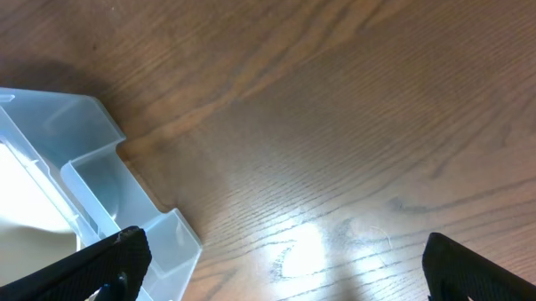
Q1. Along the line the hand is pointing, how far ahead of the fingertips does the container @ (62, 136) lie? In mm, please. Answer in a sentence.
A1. Projected onto the approach axis, the distance from the fingertips to the container @ (62, 136) comes to 183 millimeters.

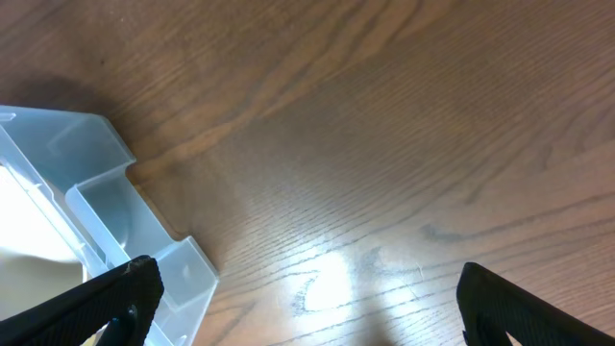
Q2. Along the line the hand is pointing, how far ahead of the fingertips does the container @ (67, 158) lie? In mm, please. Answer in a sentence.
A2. Projected onto the approach axis, the distance from the fingertips to the container @ (67, 158) comes to 183 millimeters.

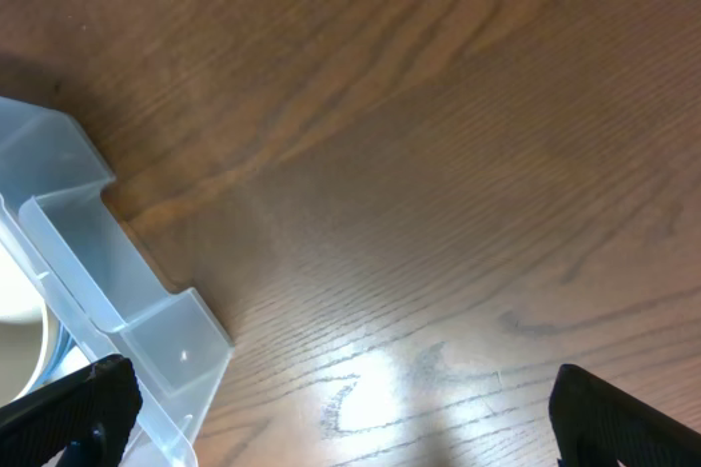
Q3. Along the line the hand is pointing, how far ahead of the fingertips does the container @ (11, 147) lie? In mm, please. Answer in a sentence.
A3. Projected onto the approach axis, the distance from the fingertips to the container @ (11, 147) comes to 185 millimeters.

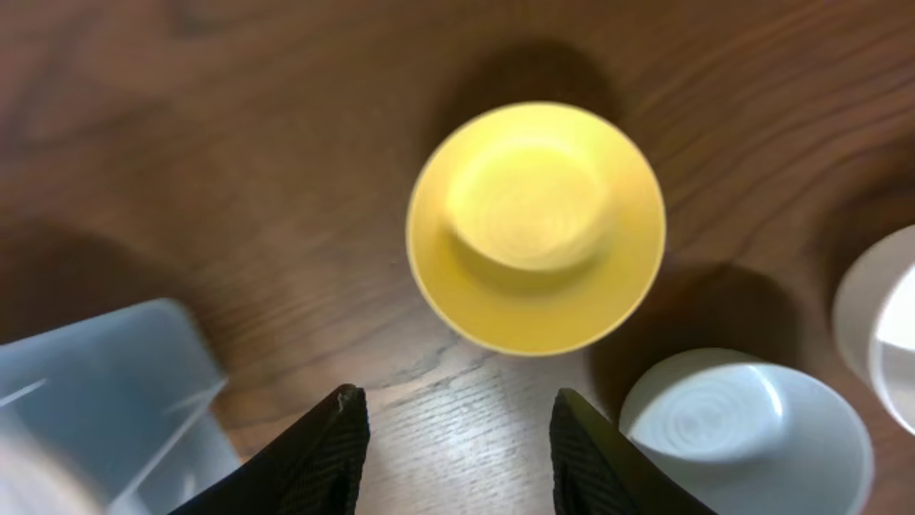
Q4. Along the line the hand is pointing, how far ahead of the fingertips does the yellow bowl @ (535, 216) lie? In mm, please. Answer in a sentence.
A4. Projected onto the approach axis, the distance from the fingertips to the yellow bowl @ (535, 216) comes to 172 millimeters.

